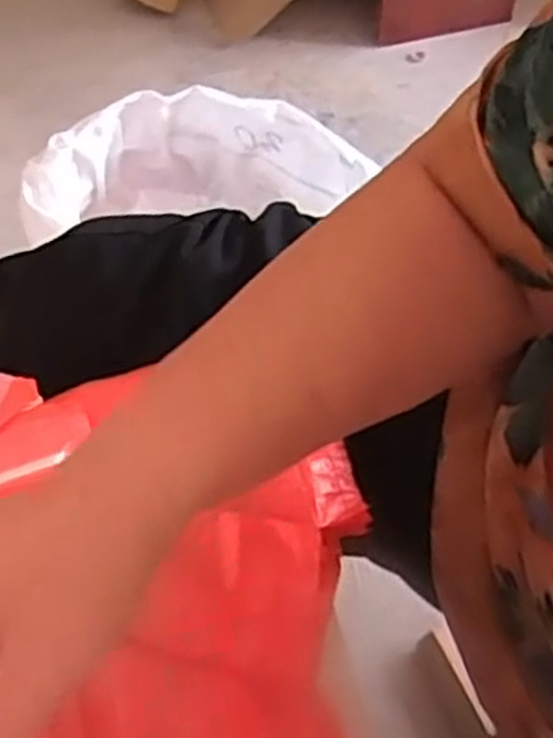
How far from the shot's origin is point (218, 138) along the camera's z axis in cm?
88.6

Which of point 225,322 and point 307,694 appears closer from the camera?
point 225,322

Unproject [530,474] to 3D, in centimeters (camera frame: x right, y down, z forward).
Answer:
(11.8, 4.6, 45.7)

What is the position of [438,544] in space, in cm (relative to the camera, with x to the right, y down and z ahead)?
(9.0, 9.6, 55.1)

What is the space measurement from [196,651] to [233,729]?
0.03 m

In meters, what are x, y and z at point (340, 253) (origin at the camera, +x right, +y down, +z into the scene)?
(0.028, -0.051, 0.393)

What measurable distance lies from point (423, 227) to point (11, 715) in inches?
9.54

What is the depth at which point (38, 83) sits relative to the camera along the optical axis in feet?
4.42

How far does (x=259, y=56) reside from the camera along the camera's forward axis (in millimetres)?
1371

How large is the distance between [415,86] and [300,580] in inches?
42.32

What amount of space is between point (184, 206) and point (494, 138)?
27.59 inches

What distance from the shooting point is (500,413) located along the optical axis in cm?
49.4

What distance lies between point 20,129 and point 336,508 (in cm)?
101.9

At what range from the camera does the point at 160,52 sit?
1353 millimetres

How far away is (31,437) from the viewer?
1.564 ft

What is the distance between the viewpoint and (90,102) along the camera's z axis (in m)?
1.35

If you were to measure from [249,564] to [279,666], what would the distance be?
45 millimetres

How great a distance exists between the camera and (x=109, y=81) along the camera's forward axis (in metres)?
1.34

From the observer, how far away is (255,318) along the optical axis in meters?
0.38
